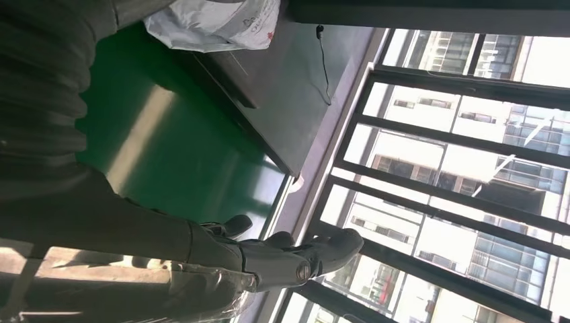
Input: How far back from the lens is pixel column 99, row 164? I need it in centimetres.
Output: 31.9
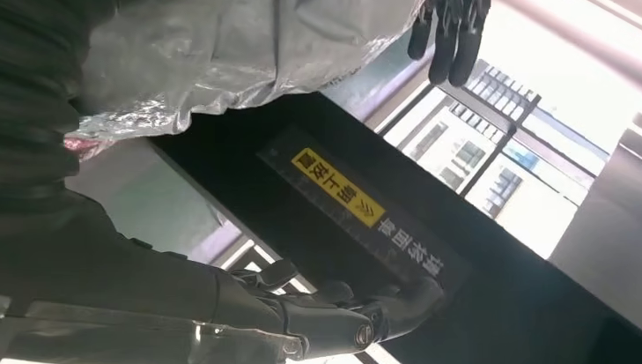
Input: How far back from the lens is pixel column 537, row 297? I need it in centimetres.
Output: 28.4
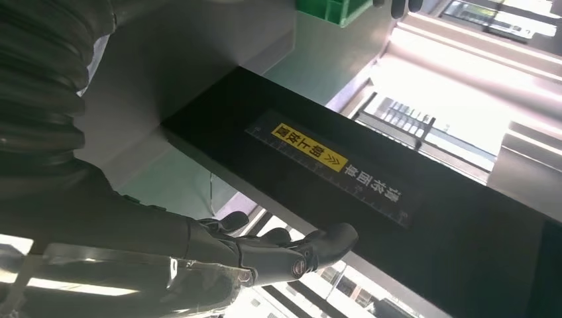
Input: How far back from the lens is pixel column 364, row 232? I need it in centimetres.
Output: 26.3
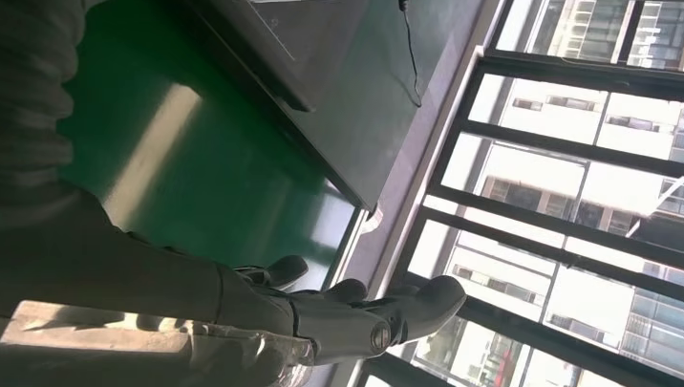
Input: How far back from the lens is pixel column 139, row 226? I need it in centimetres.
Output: 37.0
